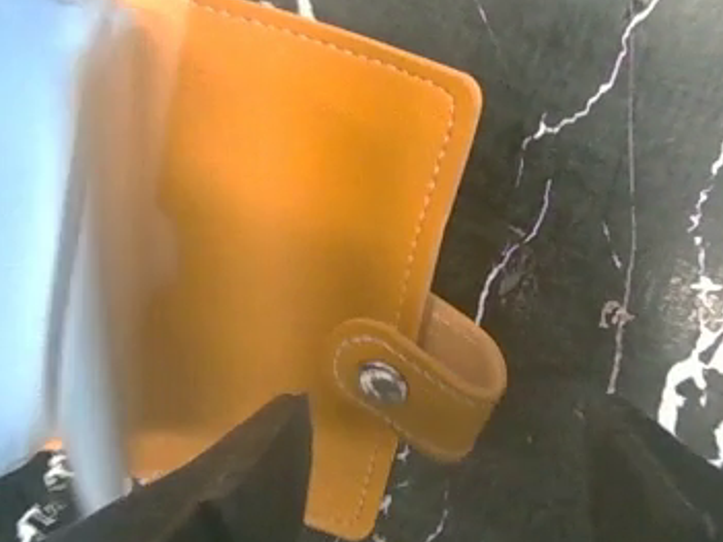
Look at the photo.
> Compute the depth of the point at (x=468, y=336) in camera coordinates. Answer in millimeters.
About 173mm from the camera.
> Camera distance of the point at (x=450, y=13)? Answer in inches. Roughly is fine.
Approximately 6in.
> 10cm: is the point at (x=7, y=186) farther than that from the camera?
yes
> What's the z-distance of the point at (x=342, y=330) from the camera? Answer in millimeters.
163mm.
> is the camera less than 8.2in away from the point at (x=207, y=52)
yes
